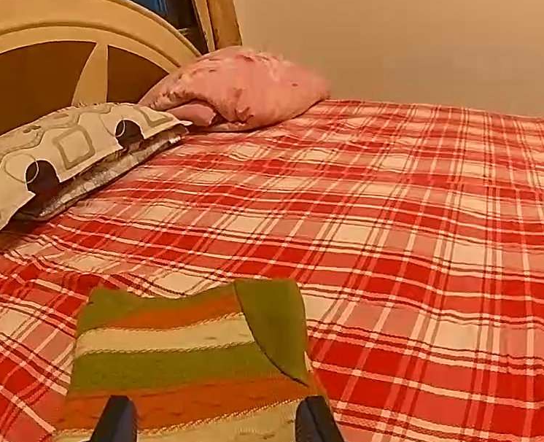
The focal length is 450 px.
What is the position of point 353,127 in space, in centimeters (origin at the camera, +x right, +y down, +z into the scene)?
(21.8, -25.2, 116.8)

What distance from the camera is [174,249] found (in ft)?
2.09

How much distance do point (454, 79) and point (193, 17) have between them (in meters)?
1.22

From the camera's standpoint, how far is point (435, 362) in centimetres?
38.8

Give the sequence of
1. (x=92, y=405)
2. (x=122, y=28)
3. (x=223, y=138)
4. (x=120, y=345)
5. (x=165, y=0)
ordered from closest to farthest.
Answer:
(x=92, y=405) → (x=120, y=345) → (x=223, y=138) → (x=122, y=28) → (x=165, y=0)

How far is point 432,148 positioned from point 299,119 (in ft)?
1.48

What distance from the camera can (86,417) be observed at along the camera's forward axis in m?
0.29

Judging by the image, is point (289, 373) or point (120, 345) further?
point (120, 345)

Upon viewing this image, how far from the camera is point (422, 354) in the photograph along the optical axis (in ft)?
1.32

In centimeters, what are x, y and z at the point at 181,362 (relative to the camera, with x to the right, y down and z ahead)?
(-7.3, 11.4, 34.6)

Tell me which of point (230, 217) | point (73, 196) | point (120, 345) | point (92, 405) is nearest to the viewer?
point (92, 405)

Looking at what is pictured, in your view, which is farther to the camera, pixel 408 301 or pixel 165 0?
pixel 165 0

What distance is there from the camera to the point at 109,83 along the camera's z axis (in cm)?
133.9

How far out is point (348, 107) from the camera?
1401mm

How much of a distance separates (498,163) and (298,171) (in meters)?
0.44

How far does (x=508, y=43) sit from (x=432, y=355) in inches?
79.13

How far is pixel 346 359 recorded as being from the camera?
0.40 meters

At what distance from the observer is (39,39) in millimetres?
1055

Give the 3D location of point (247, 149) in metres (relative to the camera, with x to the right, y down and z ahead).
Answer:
(-0.053, -0.163, 1.019)

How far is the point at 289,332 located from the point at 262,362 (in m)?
0.04

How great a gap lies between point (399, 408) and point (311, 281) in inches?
8.33

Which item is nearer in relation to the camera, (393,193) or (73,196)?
(393,193)

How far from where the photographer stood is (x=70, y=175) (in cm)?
81.4
